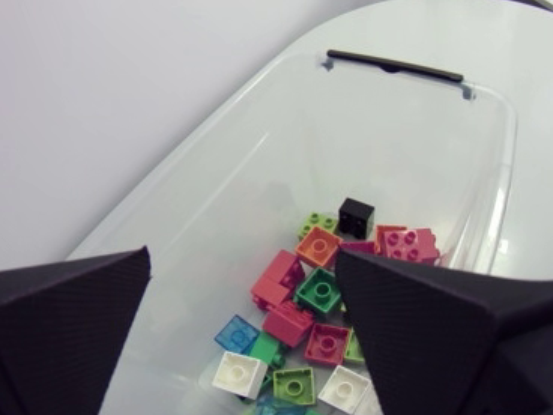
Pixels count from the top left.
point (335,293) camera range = 273 millimetres
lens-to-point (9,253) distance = 353 millimetres
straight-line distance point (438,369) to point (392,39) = 652 millimetres
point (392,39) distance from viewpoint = 573 millimetres
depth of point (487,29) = 542 millimetres
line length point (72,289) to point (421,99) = 234 millimetres
